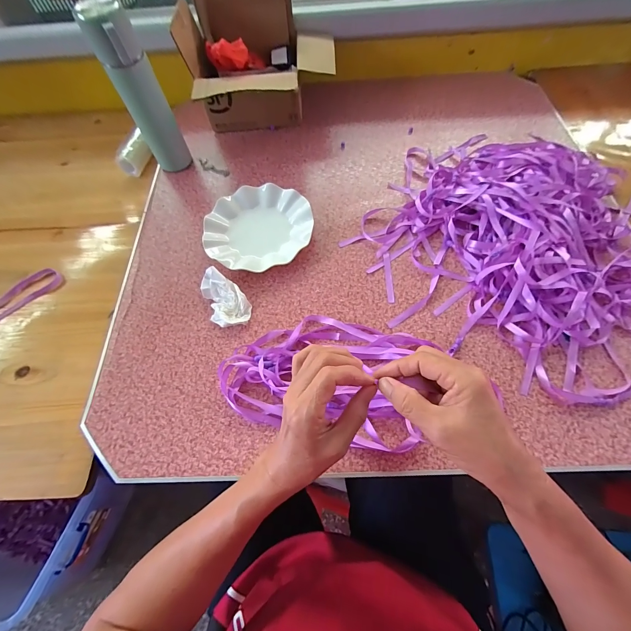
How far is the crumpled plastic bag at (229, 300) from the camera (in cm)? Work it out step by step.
Endpoints: (213, 266), (233, 325)
Real span ≈ 9.8 cm
Apparent span = √((233 - 213)² + (325 - 266)²) = 62 px
Focal length ≈ 300 px
Distance = focal length × real span / apparent span = 300 × 9.8 / 62 = 47.4 cm
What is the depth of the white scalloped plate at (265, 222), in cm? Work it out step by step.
Endpoints: (202, 226), (314, 226)
Real span ≈ 19.3 cm
Apparent span = 314 - 202 = 112 px
Distance = focal length × real span / apparent span = 300 × 19.3 / 112 = 51.7 cm
